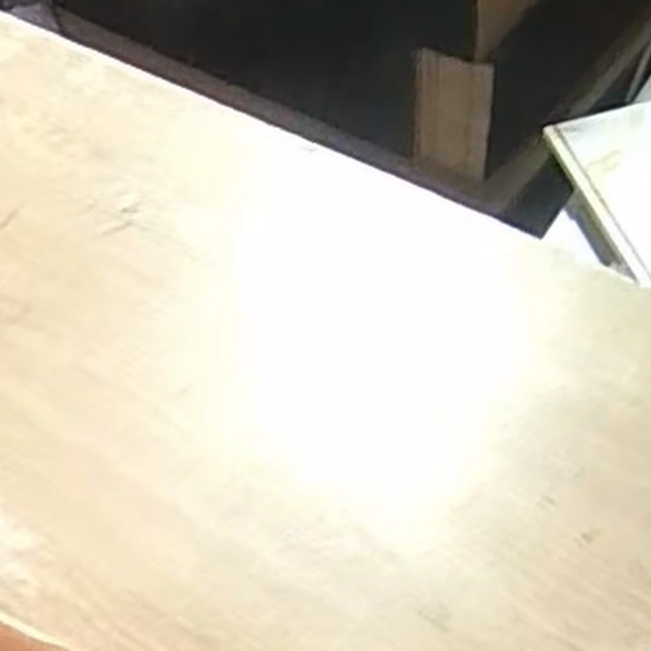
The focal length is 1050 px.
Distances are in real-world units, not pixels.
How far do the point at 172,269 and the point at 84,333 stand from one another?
0.066m

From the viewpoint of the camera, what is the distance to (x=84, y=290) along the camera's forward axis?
0.635 m

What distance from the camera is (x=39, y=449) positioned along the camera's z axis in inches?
22.41

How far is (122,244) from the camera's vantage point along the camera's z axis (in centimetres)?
66.1

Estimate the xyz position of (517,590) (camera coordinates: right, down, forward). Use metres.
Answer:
(0.090, 0.124, 0.485)

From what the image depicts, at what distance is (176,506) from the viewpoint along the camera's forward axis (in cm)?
53.7

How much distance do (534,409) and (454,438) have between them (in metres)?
0.046

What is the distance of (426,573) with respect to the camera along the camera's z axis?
49.7cm

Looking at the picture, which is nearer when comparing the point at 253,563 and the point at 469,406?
the point at 253,563

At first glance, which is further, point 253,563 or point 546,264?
point 546,264

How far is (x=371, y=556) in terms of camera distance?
0.507 metres

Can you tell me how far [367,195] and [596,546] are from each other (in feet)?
0.870

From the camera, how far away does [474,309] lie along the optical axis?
1.954ft

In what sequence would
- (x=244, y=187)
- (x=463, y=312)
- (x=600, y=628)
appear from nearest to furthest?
(x=600, y=628) → (x=463, y=312) → (x=244, y=187)

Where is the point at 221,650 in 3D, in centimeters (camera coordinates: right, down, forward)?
(-4.8, 15.1, 48.5)

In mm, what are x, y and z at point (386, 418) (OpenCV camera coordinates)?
(33, 50, 561)

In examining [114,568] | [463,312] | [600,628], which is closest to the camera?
[600,628]

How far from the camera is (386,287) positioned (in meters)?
0.608

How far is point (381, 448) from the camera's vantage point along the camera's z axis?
551 millimetres

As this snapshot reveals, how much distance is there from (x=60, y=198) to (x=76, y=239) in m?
0.041

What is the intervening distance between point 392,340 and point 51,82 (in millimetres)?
340

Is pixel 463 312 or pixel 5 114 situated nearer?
pixel 463 312

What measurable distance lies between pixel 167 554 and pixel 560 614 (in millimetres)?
193
